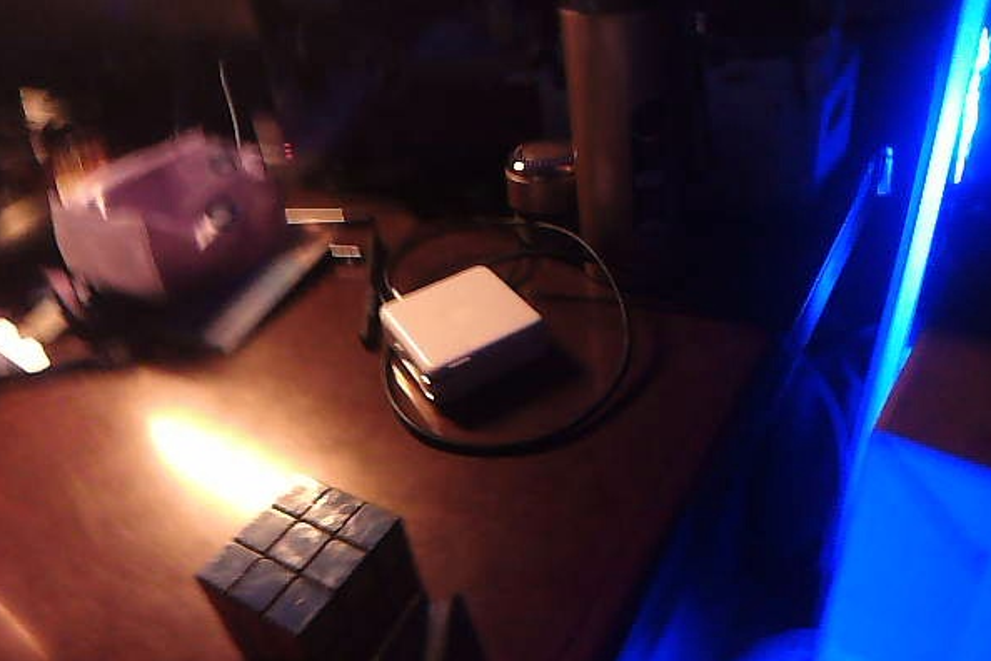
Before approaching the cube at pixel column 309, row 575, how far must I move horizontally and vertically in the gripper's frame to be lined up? Left by 6.7 centimeters, then down by 14.7 centimeters
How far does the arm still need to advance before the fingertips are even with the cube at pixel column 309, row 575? 12.6 centimeters
